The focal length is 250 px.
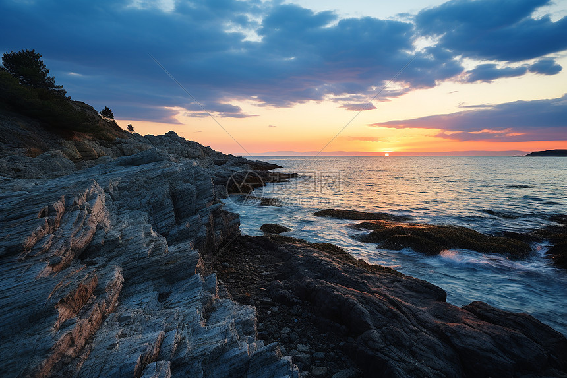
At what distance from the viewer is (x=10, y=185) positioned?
39.9 ft

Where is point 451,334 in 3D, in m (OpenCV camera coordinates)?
(6.16, 5.31, 9.24)

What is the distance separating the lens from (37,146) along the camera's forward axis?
29.9 meters

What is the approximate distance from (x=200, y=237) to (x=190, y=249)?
379 centimetres

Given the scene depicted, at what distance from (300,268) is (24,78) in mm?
59268

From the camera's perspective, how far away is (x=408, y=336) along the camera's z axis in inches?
358

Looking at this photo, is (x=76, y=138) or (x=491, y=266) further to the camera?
(x=76, y=138)

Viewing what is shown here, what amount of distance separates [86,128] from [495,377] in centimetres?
5217

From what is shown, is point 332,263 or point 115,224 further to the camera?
point 332,263

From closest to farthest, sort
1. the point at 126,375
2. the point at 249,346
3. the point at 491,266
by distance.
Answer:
the point at 126,375 → the point at 249,346 → the point at 491,266

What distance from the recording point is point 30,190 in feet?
37.4

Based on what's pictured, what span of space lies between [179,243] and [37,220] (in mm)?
6757

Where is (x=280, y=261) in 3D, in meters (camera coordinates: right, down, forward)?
(-0.20, 4.93, 17.19)

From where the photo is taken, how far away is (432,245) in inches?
846

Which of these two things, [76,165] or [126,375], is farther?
[76,165]

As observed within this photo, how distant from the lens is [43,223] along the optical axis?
27.2ft

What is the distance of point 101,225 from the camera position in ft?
35.3

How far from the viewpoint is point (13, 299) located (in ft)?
19.8

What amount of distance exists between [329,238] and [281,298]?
13036 millimetres

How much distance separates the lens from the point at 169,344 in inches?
256

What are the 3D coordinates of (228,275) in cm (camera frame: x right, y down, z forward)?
(-326, 512, 1498)

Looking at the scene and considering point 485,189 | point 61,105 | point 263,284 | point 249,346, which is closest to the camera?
point 249,346

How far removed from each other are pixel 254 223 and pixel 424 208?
26.4 meters
